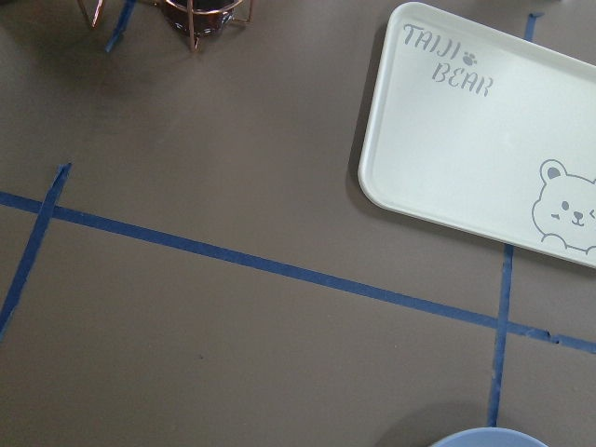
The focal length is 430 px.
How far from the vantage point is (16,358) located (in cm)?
31.5

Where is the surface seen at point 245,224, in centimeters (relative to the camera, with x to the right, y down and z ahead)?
(-4.5, -0.1, 36.7)

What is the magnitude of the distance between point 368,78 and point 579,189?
0.243 m

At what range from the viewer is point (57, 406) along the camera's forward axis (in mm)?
314

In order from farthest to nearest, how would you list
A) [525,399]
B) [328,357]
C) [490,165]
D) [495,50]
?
[495,50] > [490,165] > [525,399] > [328,357]

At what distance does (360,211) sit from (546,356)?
0.216 metres

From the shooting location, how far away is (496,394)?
1.243 ft

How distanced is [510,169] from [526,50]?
5.43 inches

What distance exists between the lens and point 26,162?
34.4 cm

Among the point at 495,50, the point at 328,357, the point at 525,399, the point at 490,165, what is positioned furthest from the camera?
the point at 495,50

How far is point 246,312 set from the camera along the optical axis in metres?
0.352

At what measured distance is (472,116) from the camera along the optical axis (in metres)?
0.432

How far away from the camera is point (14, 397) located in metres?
0.310

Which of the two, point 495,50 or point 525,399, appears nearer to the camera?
point 525,399

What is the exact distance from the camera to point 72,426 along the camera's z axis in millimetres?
313

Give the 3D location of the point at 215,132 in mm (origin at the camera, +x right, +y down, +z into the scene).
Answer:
(-72, -82, 379)

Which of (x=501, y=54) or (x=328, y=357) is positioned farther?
(x=501, y=54)

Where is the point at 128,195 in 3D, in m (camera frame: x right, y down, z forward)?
(-0.139, -0.025, 0.354)

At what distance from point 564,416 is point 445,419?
11.7 cm

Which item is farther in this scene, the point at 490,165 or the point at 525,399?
the point at 490,165

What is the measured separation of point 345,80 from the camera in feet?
1.361

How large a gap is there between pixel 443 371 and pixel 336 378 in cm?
9.6

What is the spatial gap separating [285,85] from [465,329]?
275 millimetres
